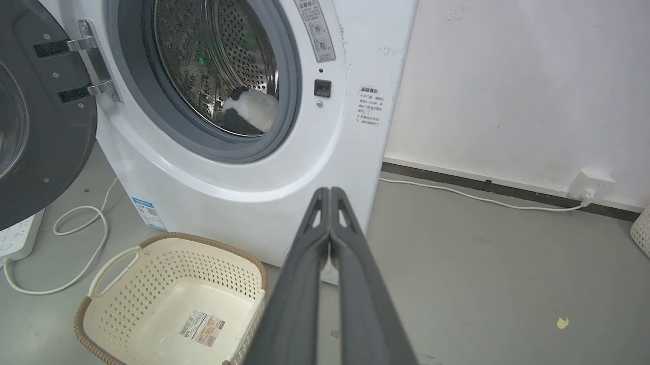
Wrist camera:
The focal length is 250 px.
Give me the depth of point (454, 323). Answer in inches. 21.8 inches
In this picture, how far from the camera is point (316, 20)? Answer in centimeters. 29.0 centimeters
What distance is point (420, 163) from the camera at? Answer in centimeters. 92.2 centimeters
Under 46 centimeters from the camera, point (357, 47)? yes
